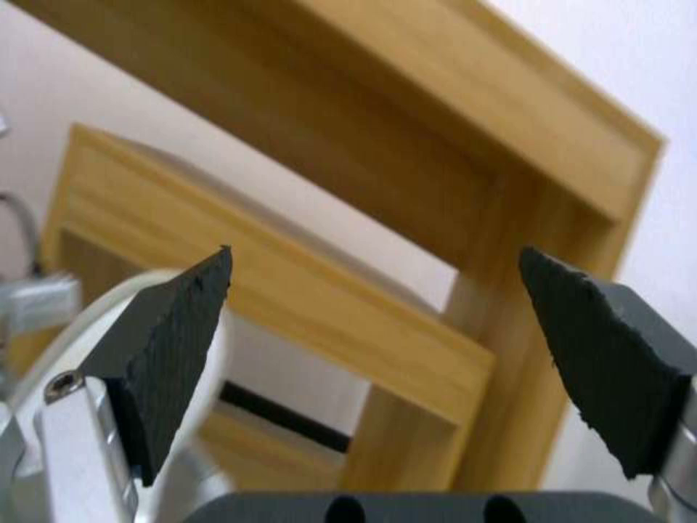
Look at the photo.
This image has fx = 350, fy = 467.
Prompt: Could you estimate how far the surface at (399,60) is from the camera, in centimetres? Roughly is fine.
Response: 41 cm

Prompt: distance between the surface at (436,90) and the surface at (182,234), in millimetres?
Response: 328 mm

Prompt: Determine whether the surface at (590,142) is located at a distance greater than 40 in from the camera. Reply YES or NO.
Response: NO

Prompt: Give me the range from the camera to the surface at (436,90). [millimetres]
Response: 418 mm

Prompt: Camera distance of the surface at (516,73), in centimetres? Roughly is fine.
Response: 43 cm

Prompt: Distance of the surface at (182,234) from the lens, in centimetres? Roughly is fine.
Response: 42 cm

